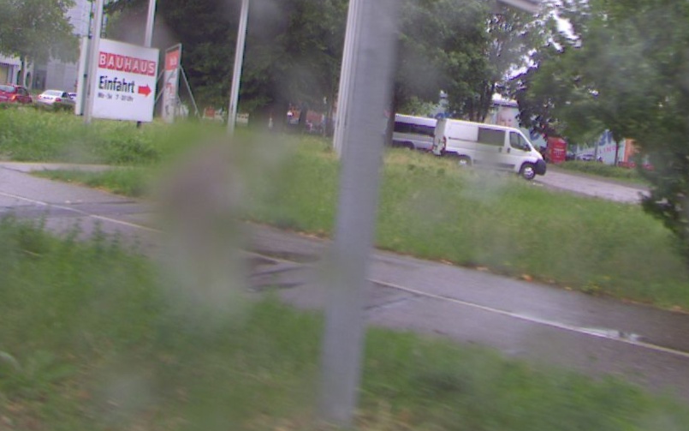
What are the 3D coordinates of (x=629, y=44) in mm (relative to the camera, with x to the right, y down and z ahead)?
(3716, -2133, 10760)

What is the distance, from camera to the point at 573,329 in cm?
717

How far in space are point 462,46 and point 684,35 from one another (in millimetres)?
28990

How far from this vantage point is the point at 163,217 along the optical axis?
11.0m

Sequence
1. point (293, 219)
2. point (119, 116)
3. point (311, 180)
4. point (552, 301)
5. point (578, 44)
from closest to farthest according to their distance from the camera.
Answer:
point (552, 301) < point (578, 44) < point (293, 219) < point (311, 180) < point (119, 116)

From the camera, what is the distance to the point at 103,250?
573 cm

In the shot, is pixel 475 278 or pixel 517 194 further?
pixel 517 194

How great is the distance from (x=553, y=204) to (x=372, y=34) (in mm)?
12704

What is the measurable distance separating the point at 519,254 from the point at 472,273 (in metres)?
1.43

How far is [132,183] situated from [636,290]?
743 cm

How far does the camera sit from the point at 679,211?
35.3 ft

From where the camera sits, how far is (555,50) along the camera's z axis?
10.4m

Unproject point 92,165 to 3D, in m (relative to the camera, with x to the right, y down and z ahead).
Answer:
(-4.79, -0.92, 16.28)

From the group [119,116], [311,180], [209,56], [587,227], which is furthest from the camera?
[209,56]

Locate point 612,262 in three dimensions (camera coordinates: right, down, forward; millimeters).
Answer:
(3223, 541, 10092)

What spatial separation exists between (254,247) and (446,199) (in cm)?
614

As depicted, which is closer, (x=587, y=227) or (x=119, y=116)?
(x=587, y=227)

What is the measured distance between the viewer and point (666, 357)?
10.4m

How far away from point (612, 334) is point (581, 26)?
4719 millimetres

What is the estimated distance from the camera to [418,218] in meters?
11.5

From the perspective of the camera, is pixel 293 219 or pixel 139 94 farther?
pixel 139 94

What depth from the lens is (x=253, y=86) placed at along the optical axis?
143 ft

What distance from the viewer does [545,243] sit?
470 inches
